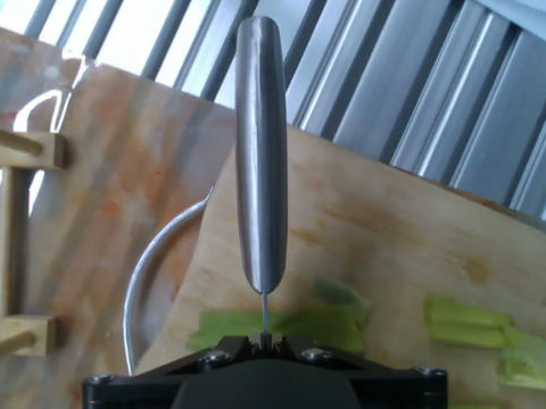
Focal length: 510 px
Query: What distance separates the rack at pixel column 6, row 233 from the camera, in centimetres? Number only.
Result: 31.7
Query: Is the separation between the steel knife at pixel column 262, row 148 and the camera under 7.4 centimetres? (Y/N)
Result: N
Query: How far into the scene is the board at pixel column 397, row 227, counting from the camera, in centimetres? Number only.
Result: 29.9
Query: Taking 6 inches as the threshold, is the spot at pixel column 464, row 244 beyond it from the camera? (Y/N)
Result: Y
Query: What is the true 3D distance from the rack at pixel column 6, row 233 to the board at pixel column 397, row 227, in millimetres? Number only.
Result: 236
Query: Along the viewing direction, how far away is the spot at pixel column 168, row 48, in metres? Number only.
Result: 0.327
